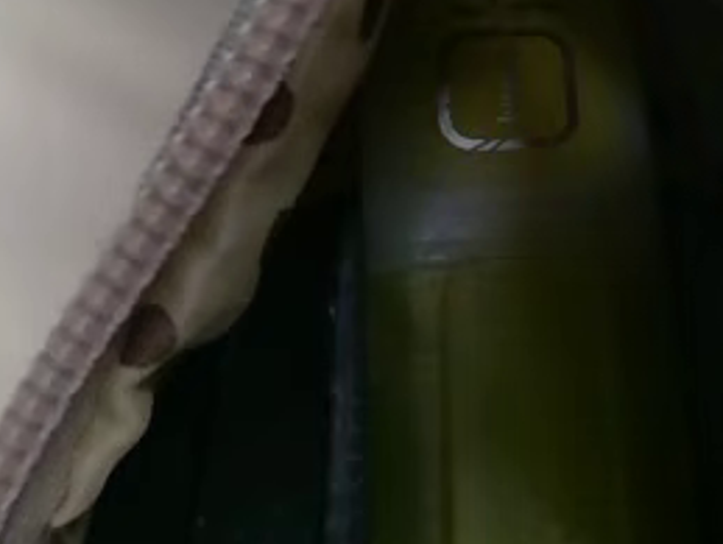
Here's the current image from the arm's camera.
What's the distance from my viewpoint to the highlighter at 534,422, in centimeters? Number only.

6.8

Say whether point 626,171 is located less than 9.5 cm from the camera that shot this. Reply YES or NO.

YES

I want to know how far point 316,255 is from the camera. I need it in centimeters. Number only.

7.2

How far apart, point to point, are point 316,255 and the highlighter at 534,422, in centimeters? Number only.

1.7

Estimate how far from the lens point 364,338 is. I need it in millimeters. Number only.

71

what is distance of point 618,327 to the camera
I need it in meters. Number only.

0.069

